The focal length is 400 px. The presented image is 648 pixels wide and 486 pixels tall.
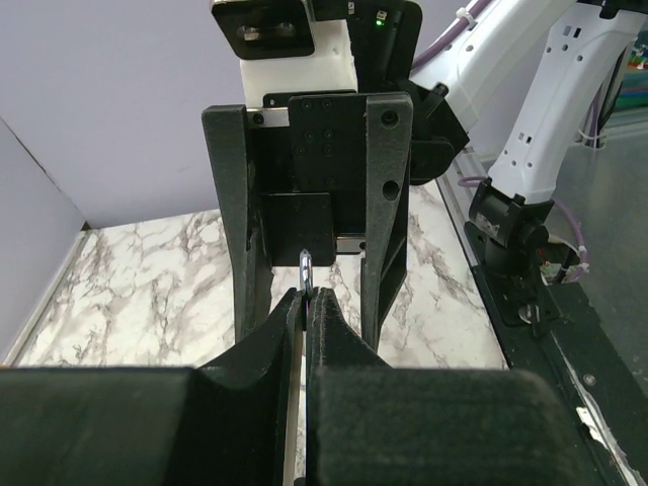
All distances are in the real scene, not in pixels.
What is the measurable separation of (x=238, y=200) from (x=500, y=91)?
26.16 inches

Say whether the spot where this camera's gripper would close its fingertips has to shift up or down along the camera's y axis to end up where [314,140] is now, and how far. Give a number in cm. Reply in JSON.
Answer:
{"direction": "up", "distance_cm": 7.3}

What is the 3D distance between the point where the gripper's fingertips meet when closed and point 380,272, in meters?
0.046

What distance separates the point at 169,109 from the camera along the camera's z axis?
2.306 ft

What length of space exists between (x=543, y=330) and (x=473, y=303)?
0.299ft

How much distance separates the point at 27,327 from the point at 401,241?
716 millimetres

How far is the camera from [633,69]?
28.12 inches

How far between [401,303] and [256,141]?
16.03 inches

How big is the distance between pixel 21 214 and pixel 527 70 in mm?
922

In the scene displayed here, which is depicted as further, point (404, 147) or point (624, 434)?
point (624, 434)

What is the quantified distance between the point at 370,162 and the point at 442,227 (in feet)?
1.640

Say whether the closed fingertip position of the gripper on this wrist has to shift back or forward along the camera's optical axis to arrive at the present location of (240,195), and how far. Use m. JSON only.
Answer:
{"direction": "forward", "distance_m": 0.044}

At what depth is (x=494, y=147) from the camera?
2.542ft

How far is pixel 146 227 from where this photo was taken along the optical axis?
31.44 inches

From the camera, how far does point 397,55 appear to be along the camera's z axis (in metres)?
0.267

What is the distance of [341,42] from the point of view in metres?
0.189

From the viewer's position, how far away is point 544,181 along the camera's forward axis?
0.439m

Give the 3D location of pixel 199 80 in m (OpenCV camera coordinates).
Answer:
(-0.217, -0.285, 0.669)

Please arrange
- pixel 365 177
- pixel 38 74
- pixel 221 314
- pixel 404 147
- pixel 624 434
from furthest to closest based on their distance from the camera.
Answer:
pixel 38 74, pixel 221 314, pixel 624 434, pixel 365 177, pixel 404 147

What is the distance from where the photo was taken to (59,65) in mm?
641

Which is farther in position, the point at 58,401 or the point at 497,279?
the point at 497,279

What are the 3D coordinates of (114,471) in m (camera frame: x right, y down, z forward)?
(-0.016, 0.016, 0.029)

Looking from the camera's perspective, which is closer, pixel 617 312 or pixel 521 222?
pixel 521 222

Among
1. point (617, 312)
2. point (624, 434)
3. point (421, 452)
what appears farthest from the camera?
point (617, 312)

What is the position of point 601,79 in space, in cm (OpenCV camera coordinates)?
(26.7, -16.5, 38.3)

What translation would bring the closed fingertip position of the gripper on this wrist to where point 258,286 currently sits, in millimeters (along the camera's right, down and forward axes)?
(-27, 0, 47)

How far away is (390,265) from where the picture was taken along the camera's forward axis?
20.3 centimetres
